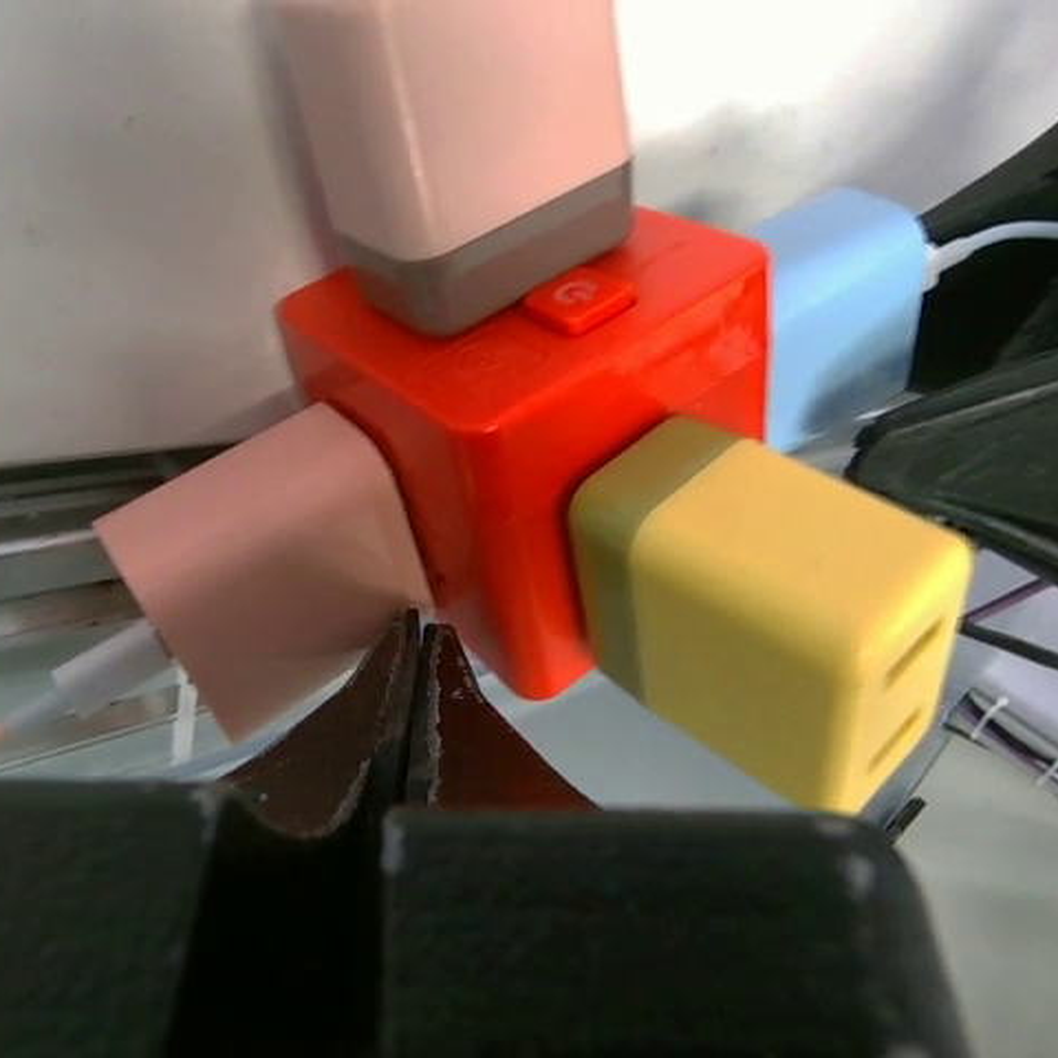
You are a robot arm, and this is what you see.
toward the light-blue plug, the camera-relative depth direction for the yellow adapter: farther
Left/right direction to push the orange-red block located at x=494, y=417 to the light-blue plug: right.
Measured along the camera's axes, the move that sends the yellow adapter located at x=774, y=607 to where the orange-red block located at x=494, y=417 is comes to 33 millimeters left, 24 millimeters up and 7 millimeters forward.
